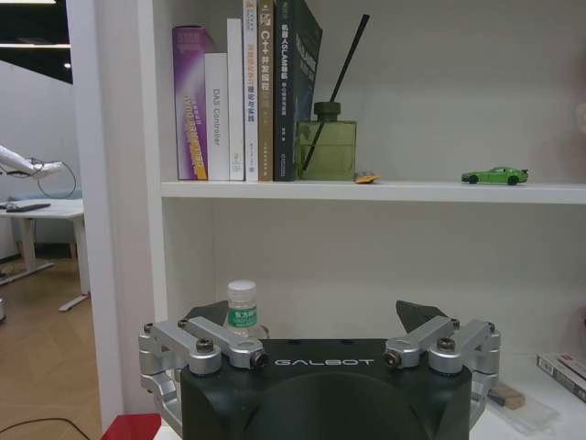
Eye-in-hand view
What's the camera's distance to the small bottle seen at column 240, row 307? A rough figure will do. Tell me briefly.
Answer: The camera is 19 in from the small bottle seen at column 240, row 307.
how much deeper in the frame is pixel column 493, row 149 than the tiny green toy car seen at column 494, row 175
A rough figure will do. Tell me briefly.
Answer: 6 in, approximately.
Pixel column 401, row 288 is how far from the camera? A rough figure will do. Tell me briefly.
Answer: Depth: 28 in.
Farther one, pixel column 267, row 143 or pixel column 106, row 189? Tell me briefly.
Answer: Pixel column 106, row 189 is the farther one.
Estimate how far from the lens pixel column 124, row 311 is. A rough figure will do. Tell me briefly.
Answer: Close to 29 in.
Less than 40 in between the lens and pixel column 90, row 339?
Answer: No.
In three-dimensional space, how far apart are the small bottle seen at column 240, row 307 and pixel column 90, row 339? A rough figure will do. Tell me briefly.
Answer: The distance is about 84 in.
